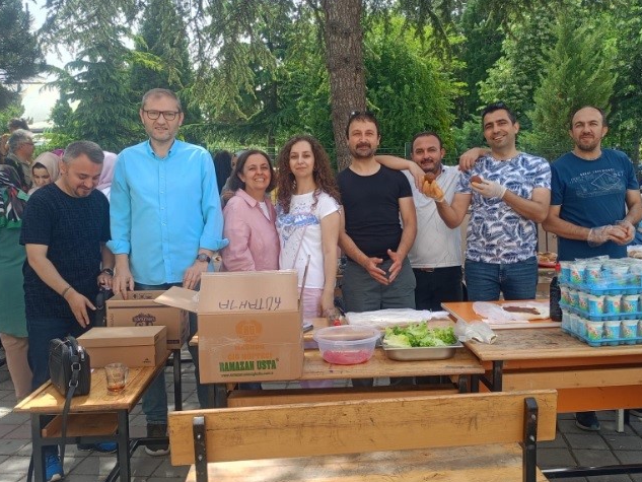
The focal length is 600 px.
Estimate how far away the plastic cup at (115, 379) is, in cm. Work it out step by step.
Opposite edges: (116, 363), (116, 392)
True size: about 13.1 cm
Apparent size = 392 - 363 = 29 px
Depth = focal length * true size / apparent size = 600 * 13.1 / 29 = 271.0 cm
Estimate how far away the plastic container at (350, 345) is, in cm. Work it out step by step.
Opposite edges: (313, 337), (379, 337)
True size: about 29.8 cm
Apparent size = 379 - 313 = 66 px
Depth = focal length * true size / apparent size = 600 * 29.8 / 66 = 270.9 cm
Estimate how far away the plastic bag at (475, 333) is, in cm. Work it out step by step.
Opposite edges: (454, 332), (496, 335)
True size: about 19.5 cm
Apparent size = sqrt((496 - 454)^2 + (335 - 332)^2) = 42 px
Depth = focal length * true size / apparent size = 600 * 19.5 / 42 = 278.6 cm
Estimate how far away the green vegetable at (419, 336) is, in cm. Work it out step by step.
Opposite edges: (382, 337), (456, 335)
True size: about 34.8 cm
Apparent size = sqrt((456 - 382)^2 + (337 - 335)^2) = 74 px
Depth = focal length * true size / apparent size = 600 * 34.8 / 74 = 282.2 cm
